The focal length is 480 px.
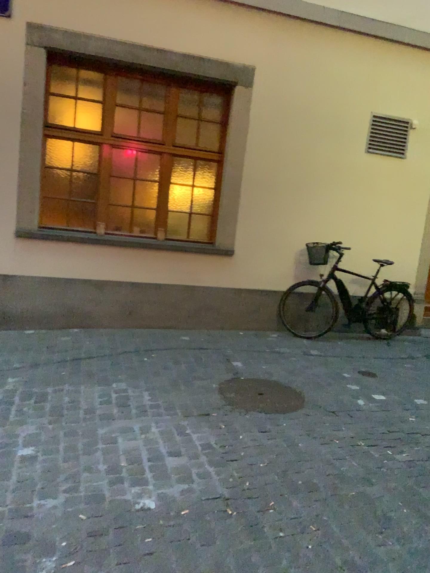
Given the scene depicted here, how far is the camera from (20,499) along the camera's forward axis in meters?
2.27

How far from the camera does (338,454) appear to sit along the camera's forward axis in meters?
2.94

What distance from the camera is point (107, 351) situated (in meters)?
4.60

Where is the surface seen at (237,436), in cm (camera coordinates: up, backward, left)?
(-102, -311, -15)

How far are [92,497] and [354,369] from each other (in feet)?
10.3

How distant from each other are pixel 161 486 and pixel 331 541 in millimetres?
873

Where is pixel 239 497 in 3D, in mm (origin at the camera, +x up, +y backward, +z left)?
(-1092, -2404, -128)

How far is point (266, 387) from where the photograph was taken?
160 inches

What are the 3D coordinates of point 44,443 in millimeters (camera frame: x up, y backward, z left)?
(-969, -2834, 1006)

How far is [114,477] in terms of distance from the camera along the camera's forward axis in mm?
2516

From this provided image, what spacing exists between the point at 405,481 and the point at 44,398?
2.46m

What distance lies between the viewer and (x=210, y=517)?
222cm

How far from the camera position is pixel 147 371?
165 inches

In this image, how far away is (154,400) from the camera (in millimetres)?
3602

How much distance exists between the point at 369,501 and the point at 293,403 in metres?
1.35

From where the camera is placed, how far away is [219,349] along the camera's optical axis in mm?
4969

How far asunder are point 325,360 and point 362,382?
0.62 m
